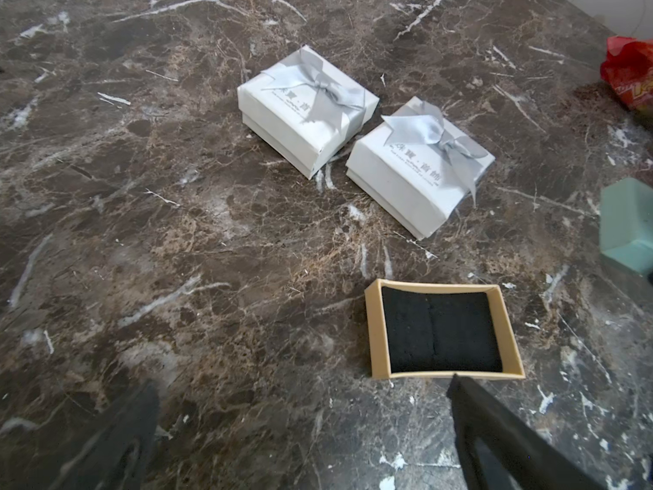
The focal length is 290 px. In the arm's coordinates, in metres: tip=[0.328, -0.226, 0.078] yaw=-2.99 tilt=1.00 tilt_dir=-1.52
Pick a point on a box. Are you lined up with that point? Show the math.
Box: pixel (481, 331)
Spot straight below the gripper: (282, 397)
Offset right in the image ≈ 0.110 m
Offset up in the image ≈ 0.032 m
Image right, in the arm's axes = (cos(yaw), sin(yaw)) = (cos(-2.99), sin(-2.99)) = (-0.989, -0.151)
Image up, in the arm's axes = (-sin(yaw), cos(yaw)) = (0.151, -0.989)
Move = offset right × image right + offset up × image up = 0.110 × (-0.989, -0.151) + 0.032 × (0.151, -0.989) = (-0.104, -0.048) m
Target = tip + move = (0.328, -0.226) + (-0.104, -0.048) = (0.224, -0.274) m
Length of the move = √((-0.104)² + (-0.048)²) = 0.115 m
Lined up (within 0.02 m)? 0.115 ≥ 0.02, so no
